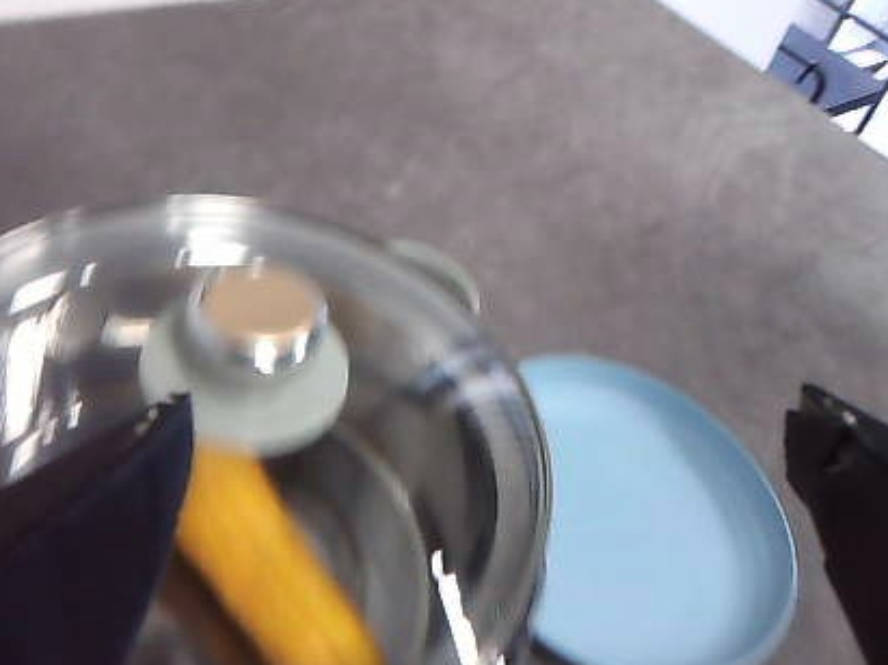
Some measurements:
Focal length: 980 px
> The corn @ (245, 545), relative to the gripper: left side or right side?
left
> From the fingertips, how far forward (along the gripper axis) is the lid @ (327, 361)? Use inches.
7.7 inches
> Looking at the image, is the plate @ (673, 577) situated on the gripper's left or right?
right
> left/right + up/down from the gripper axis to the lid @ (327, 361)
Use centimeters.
5.9 centimeters to the left / 9.7 centimeters down
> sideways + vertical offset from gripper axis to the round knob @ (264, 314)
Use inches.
3.0 inches to the left / 2.9 inches down
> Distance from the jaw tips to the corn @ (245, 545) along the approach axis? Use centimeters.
19.7 centimeters
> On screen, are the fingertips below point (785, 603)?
no
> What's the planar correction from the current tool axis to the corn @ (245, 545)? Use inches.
3.8 inches to the left / 7.0 inches down
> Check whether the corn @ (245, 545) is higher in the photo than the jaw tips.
no
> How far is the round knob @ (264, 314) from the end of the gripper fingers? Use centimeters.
21.2 centimeters
